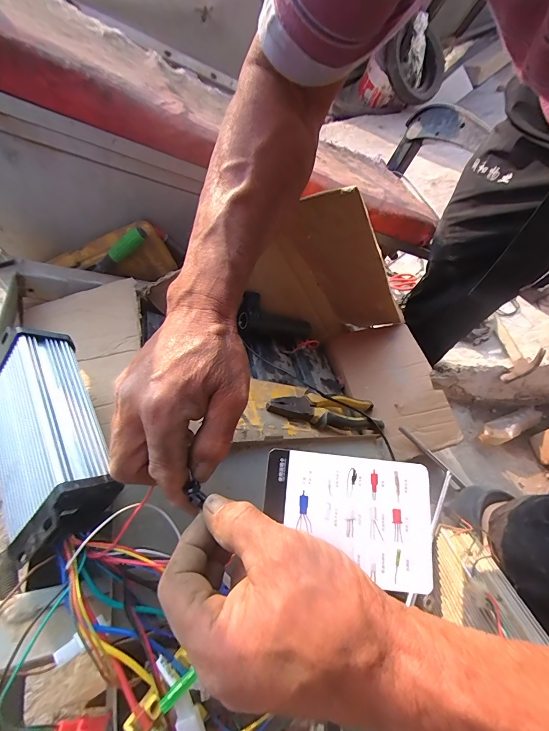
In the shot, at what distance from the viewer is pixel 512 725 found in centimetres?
11.7

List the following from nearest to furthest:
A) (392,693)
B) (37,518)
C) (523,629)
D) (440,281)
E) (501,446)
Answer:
1. (392,693)
2. (37,518)
3. (523,629)
4. (440,281)
5. (501,446)

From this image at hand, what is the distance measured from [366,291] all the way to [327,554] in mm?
465

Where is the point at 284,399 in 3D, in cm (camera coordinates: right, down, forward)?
(1.3, 4.4, 42.1)

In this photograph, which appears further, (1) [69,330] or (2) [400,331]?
(2) [400,331]

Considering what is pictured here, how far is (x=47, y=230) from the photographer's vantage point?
478mm

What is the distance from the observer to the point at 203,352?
21.7 centimetres

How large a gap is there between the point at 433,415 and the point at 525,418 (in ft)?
2.414

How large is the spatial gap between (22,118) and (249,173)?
30.5 cm

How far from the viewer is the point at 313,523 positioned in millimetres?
195

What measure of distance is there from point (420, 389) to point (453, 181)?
1.674 meters

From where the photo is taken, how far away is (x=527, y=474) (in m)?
0.967

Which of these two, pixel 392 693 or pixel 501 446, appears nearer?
pixel 392 693

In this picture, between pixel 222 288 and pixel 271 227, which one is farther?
pixel 271 227

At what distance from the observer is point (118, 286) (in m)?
0.446

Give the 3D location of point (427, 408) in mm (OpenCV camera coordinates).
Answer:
(234, 66, 507)

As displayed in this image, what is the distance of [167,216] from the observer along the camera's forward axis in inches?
19.36

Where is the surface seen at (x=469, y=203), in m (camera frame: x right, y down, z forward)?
(0.292, -0.244, 0.498)

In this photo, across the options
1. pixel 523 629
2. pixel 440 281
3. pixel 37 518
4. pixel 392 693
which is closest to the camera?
pixel 392 693

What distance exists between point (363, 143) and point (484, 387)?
1575 millimetres

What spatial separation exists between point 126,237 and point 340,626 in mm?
478

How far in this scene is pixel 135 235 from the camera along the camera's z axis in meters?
0.446

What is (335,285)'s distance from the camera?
565 millimetres
